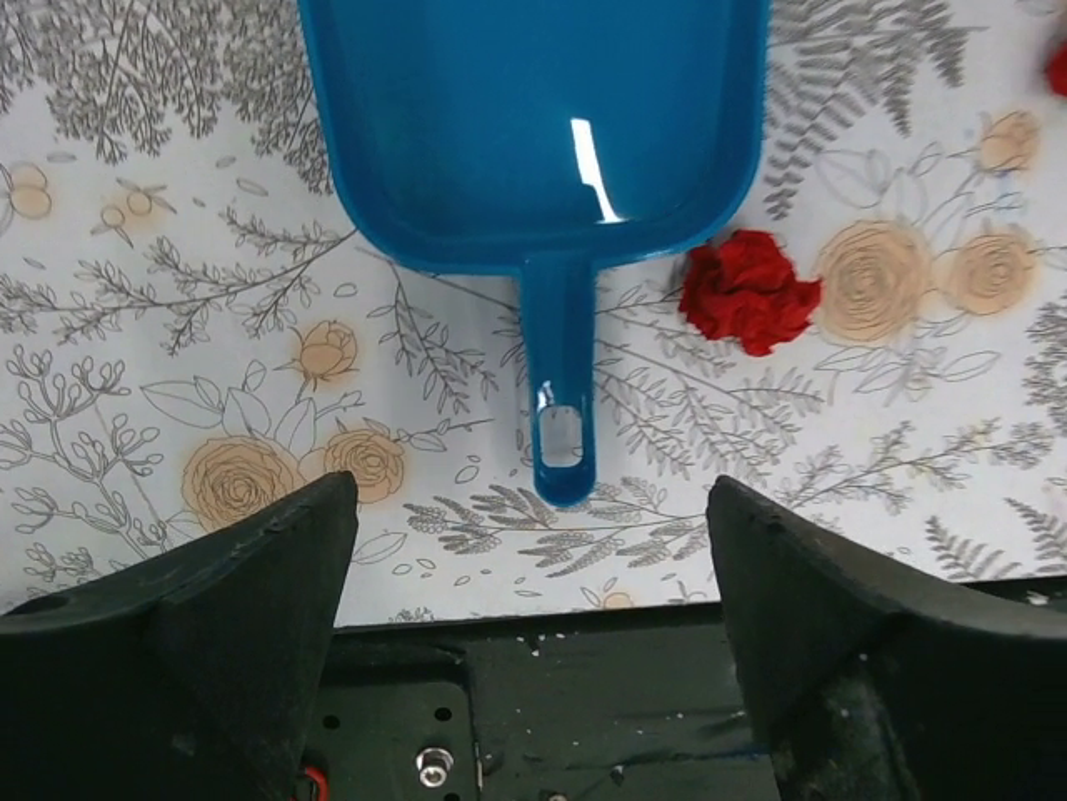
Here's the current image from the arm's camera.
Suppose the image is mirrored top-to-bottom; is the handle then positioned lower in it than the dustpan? no
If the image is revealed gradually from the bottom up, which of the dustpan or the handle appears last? the dustpan
